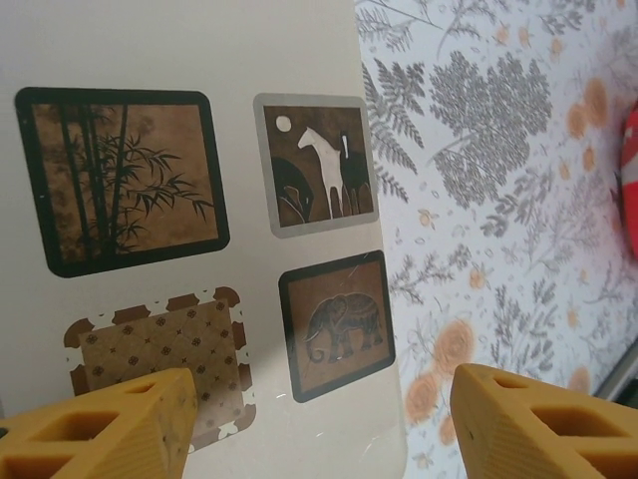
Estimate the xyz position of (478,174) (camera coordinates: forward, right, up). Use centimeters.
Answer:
(28.1, 11.8, 4.7)

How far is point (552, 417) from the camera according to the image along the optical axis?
71mm

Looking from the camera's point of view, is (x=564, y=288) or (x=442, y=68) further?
(x=564, y=288)

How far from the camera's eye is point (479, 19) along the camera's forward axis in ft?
0.92

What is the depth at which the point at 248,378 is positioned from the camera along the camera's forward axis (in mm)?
103

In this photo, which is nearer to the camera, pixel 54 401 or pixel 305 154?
pixel 54 401

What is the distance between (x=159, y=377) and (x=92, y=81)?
0.07m

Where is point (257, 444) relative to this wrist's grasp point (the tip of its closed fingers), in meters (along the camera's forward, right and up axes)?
(0.011, -0.017, -0.020)

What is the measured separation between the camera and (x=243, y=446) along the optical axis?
102mm

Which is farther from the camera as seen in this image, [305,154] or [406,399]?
[406,399]

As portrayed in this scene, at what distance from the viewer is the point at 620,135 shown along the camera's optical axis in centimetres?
39.3

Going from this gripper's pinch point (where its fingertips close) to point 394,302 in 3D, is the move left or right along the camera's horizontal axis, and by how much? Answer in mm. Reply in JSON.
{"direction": "right", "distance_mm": 47}

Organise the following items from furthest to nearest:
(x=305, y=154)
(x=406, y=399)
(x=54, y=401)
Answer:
1. (x=406, y=399)
2. (x=305, y=154)
3. (x=54, y=401)

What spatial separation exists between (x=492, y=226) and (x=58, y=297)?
0.28 metres

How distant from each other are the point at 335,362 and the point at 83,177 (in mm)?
83

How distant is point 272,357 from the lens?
10.7 centimetres

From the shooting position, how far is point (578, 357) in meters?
0.36

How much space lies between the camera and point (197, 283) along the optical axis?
3.77 inches

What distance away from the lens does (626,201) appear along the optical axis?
1.252 feet

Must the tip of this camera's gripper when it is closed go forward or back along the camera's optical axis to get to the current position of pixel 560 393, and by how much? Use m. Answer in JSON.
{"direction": "back", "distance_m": 0.019}

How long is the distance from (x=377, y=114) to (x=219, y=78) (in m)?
0.15

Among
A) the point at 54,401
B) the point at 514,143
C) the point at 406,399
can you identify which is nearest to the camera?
the point at 54,401

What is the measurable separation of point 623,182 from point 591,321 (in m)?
0.14

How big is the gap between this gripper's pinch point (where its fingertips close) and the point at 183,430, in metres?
0.03

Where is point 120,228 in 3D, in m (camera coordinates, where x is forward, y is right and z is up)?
(0.086, -0.043, 0.003)

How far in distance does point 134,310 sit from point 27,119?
45 millimetres

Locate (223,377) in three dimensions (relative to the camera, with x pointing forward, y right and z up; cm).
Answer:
(9.9, -2.3, -3.5)
